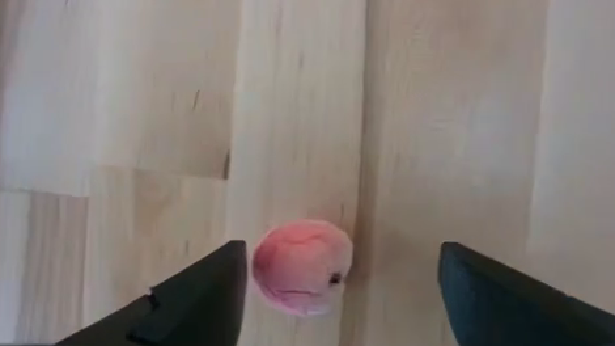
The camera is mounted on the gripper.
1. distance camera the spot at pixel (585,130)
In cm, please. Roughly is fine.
Roughly 12 cm
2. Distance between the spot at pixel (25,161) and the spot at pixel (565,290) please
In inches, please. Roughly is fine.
Roughly 7 in
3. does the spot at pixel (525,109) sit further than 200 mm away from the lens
No
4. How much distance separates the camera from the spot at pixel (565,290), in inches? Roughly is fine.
Roughly 5 in
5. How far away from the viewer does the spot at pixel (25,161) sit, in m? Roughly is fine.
Roughly 0.14 m
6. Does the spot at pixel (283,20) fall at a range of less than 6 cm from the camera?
No
